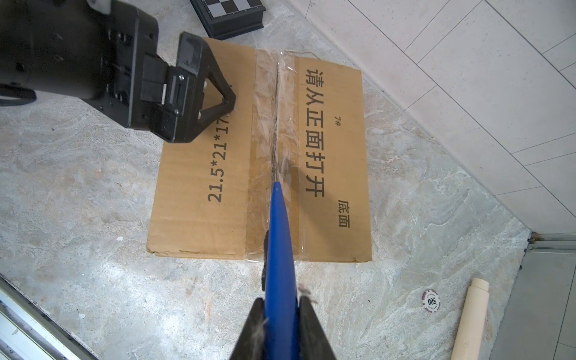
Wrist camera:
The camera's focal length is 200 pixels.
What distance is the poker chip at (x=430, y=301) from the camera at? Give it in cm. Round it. 41
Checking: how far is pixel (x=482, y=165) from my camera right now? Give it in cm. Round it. 49
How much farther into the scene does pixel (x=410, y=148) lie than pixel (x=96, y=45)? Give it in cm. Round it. 36
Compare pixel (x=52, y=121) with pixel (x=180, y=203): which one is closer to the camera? pixel (x=180, y=203)
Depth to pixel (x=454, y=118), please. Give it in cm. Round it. 46
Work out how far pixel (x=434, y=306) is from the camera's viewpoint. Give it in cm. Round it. 41
